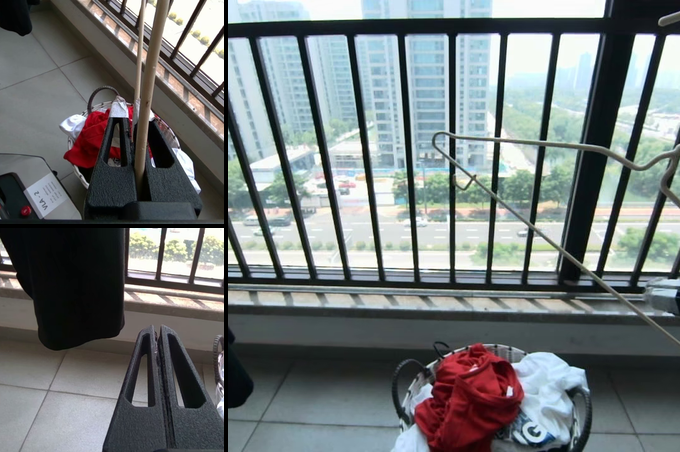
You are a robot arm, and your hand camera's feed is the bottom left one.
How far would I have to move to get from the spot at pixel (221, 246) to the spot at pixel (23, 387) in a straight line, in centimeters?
90 centimeters
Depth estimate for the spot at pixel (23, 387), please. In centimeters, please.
96 centimeters
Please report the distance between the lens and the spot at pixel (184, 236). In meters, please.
0.86 meters
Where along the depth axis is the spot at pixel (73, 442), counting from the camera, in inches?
31 inches
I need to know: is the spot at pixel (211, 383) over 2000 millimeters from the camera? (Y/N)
N
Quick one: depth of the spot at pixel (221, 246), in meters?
0.86 meters
